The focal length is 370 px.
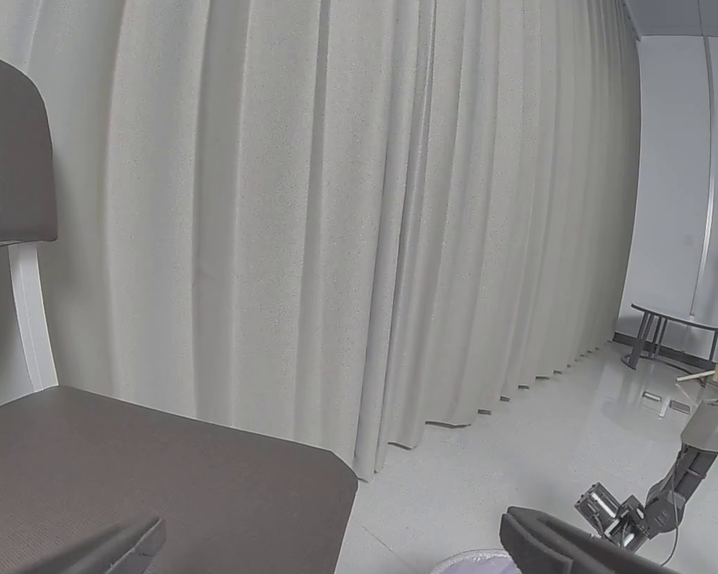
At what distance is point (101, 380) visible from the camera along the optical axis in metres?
0.49

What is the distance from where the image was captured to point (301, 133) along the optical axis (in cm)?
60.0

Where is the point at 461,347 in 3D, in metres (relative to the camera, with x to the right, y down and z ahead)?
(0.324, 0.185, 1.124)

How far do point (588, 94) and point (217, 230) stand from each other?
1.87 m

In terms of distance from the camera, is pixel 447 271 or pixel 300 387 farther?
pixel 447 271

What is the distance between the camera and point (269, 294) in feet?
2.12

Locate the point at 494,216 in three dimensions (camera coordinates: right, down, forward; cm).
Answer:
(41.3, -21.8, 109.5)

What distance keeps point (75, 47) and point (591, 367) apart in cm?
262.2

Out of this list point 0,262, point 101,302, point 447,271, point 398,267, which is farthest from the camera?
point 447,271

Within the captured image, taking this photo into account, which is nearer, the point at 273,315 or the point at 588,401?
the point at 273,315

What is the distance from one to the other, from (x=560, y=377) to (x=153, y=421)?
2.04m

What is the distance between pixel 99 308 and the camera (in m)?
0.49

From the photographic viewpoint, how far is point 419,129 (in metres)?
0.79

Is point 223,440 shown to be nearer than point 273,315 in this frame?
Yes

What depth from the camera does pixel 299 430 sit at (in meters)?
0.76

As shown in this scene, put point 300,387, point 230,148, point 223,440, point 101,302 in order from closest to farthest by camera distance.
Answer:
point 223,440, point 101,302, point 230,148, point 300,387

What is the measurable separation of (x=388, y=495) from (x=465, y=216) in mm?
793

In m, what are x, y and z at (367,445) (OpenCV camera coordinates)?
(0.026, 0.381, 0.831)

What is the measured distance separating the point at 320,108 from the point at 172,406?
0.60 metres

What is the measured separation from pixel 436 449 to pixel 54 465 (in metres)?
1.06

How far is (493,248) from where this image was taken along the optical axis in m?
1.11

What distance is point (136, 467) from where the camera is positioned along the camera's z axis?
22.6 centimetres

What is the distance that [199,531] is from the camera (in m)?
0.18
